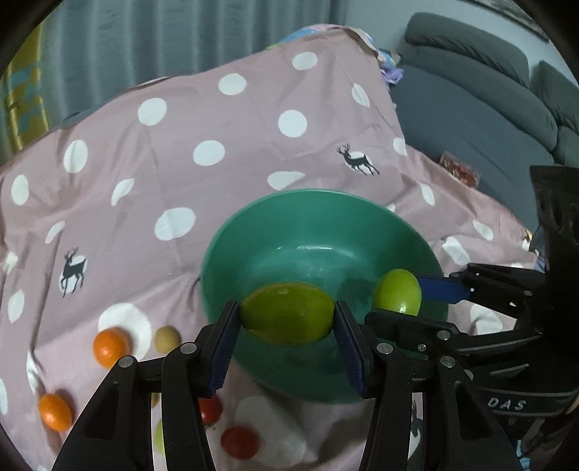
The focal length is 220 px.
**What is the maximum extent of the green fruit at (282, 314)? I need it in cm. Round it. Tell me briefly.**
Best guess, 5 cm.

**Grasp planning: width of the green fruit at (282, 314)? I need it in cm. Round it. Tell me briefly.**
3 cm, roughly.

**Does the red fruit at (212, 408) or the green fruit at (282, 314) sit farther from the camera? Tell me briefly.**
The farther one is the red fruit.

